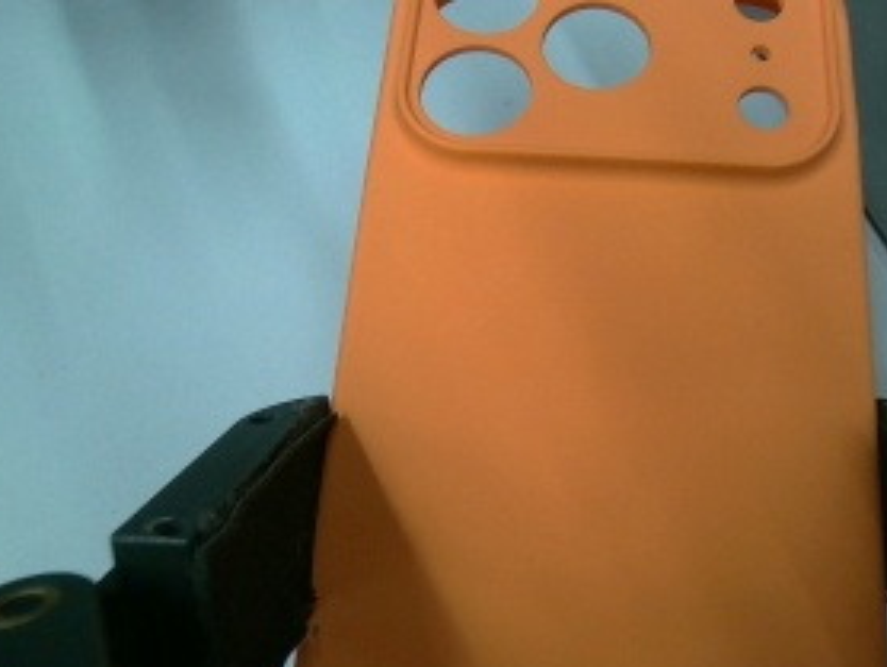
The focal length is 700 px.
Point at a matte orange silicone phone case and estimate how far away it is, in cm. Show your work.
Position in the image: (598, 556)
Edges: (336, 382), (869, 382)
Span in pixels = 869 - 336 = 533 px
Physical span ≈ 6.4 cm
Distance = focal length * physical span / span in pixels = 700 * 6.4 / 533 = 8.4 cm
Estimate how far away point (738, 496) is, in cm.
7.9
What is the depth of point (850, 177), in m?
0.088
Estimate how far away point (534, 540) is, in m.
0.079
